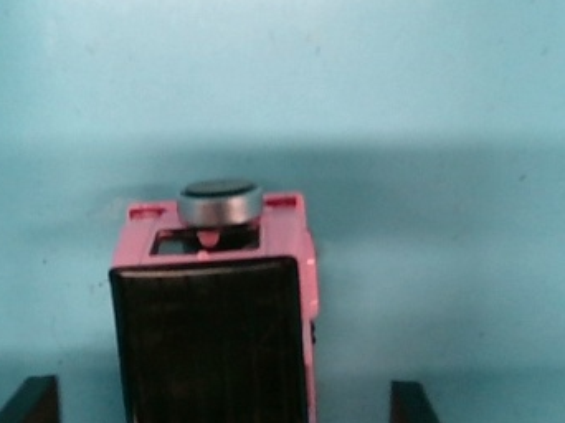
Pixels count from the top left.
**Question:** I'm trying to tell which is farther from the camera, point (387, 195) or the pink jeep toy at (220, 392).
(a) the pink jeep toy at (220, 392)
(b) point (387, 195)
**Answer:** (b) point (387, 195)

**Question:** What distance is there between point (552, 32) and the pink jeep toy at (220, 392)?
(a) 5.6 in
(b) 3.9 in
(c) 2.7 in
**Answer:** (a) 5.6 in

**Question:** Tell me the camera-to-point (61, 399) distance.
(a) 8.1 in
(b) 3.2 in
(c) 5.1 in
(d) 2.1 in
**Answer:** (a) 8.1 in

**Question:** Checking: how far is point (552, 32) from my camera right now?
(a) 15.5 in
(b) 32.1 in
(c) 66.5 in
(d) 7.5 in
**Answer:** (d) 7.5 in

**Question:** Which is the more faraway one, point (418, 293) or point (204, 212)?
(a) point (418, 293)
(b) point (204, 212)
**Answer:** (a) point (418, 293)

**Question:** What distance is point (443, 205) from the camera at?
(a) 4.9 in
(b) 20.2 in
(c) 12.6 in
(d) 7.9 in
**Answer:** (d) 7.9 in

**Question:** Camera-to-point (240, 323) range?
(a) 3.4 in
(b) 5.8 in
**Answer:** (b) 5.8 in

